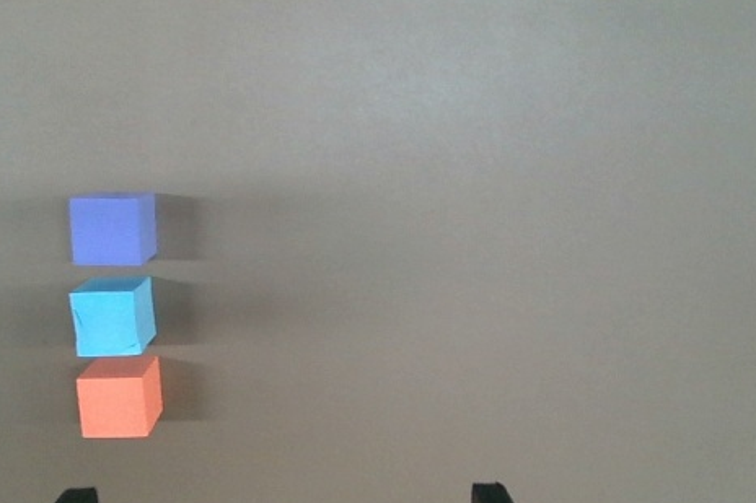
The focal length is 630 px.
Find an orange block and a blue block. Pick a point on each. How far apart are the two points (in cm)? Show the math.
Orange block: at (119, 386), depth ~ 58.6 cm
Blue block: at (113, 308), depth ~ 56.5 cm
Gap across the image ~ 7.4 cm
Depth gap = 58.6 - 56.5 = 2.1 cm
Total distance = sqrt(gap across the image**2 + depth gap**2) = sqrt(7.4**2 + 2.1**2) = 7.7 cm
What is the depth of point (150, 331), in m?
0.614
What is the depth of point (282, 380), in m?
0.649
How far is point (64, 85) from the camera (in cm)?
58.2
